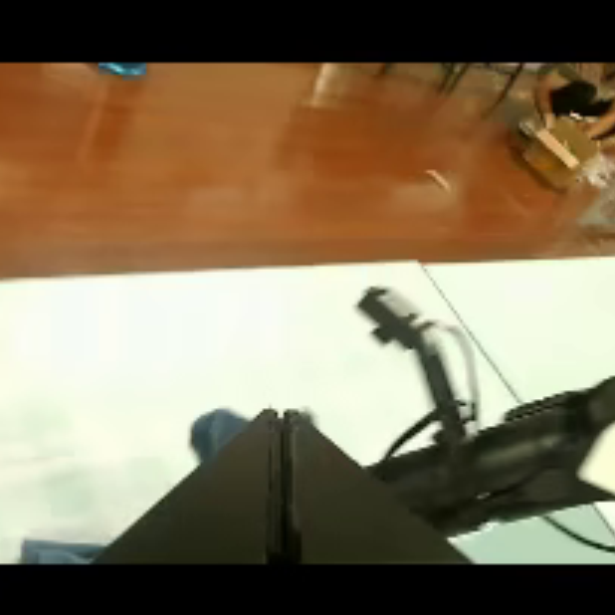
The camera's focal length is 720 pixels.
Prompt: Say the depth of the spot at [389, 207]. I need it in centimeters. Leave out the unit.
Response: 301.8

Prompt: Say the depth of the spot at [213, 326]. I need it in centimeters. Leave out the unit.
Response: 79.8

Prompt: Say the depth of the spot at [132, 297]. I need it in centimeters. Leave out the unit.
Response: 76.7

